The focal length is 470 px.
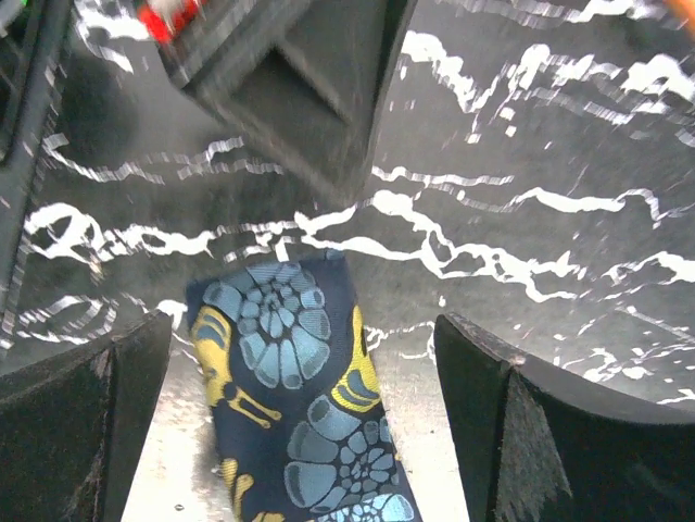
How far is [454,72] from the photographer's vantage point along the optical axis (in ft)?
0.933

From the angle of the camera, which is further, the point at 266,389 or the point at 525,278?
the point at 525,278

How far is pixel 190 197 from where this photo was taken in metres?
0.241

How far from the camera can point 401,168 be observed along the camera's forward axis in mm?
260

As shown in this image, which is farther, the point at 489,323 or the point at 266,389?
the point at 489,323

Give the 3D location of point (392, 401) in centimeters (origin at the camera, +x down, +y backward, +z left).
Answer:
(6.6, -22.1, -2.1)

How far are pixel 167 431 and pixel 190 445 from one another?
12 mm

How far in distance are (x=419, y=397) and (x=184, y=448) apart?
0.110 m

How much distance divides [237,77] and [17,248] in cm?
18.2

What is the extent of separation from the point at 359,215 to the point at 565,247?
0.111m

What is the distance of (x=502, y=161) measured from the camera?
269mm

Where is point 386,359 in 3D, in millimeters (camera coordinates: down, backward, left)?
(47, -226, -18)

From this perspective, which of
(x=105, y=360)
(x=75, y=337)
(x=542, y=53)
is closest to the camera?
(x=105, y=360)

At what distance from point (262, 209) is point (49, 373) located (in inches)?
6.41

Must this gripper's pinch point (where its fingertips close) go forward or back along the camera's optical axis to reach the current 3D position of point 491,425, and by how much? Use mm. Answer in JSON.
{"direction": "back", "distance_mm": 45}

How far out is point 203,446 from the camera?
205 millimetres

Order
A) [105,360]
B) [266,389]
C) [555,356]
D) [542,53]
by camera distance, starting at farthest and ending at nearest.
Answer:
[542,53] → [555,356] → [266,389] → [105,360]

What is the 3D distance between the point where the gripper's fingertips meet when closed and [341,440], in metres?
0.046

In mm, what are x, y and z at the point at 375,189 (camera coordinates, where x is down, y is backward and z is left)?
(-38, -254, -14)

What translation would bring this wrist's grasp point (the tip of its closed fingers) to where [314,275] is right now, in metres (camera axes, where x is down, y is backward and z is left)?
(-0.013, -0.033, -0.002)

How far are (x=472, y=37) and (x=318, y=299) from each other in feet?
0.698

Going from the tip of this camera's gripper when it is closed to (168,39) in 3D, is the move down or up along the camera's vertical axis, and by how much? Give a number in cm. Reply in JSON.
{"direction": "up", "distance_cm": 7.5}

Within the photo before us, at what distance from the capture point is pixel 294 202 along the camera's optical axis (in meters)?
0.246

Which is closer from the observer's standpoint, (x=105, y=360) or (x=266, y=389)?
(x=105, y=360)

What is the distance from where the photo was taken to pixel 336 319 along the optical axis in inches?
6.73

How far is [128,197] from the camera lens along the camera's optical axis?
237 millimetres

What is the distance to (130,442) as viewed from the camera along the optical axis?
0.115m
